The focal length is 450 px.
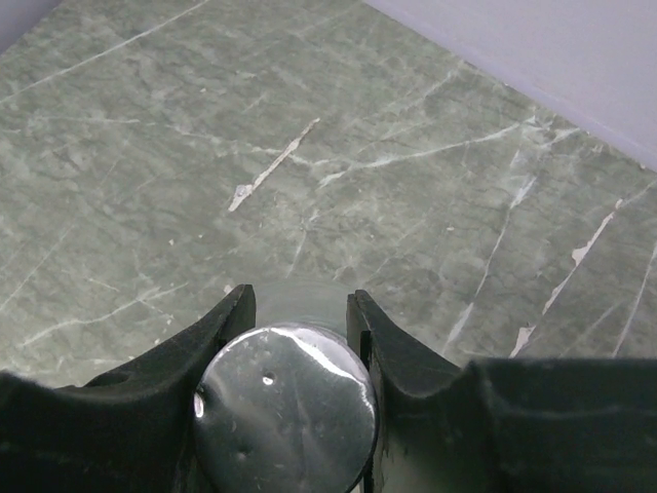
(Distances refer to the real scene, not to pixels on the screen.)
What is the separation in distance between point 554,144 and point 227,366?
340 millimetres

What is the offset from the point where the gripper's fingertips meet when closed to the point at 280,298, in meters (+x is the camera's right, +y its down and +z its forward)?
(-0.026, 0.019, 0.173)

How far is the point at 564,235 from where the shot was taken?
0.32 metres

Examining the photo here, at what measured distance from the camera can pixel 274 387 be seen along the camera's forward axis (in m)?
0.09

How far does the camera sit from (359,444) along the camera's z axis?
8.3cm

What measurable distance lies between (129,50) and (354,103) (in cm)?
21.1

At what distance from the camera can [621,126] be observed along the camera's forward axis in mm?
330

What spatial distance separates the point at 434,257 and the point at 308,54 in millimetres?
205

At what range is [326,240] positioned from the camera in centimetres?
33.3

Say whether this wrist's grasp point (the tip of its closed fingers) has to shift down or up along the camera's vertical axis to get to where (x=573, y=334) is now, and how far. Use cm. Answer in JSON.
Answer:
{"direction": "down", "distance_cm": 4.2}

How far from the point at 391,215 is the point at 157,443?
0.29 meters

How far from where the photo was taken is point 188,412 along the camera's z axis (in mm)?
76

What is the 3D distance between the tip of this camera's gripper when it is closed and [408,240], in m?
0.19

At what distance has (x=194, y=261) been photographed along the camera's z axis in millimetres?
334

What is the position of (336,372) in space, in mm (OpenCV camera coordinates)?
(1, 24, 86)

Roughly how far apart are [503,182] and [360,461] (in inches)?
11.74

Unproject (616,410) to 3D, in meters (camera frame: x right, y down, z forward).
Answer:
(0.021, 0.012, 0.032)

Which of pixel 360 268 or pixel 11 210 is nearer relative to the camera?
pixel 360 268

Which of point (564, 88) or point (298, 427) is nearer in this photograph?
point (298, 427)

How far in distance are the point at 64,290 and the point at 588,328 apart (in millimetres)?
380

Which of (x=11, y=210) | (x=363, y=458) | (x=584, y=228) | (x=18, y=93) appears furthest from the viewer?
(x=18, y=93)

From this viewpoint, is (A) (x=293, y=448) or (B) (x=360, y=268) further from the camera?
(B) (x=360, y=268)

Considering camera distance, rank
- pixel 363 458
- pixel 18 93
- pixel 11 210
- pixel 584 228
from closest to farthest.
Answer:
pixel 363 458 → pixel 584 228 → pixel 11 210 → pixel 18 93

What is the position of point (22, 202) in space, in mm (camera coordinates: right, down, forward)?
(-251, -36, 357)

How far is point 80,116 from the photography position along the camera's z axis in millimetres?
378

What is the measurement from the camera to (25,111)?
0.38m

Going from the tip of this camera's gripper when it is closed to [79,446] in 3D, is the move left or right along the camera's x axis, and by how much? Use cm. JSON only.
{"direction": "left", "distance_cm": 1.9}
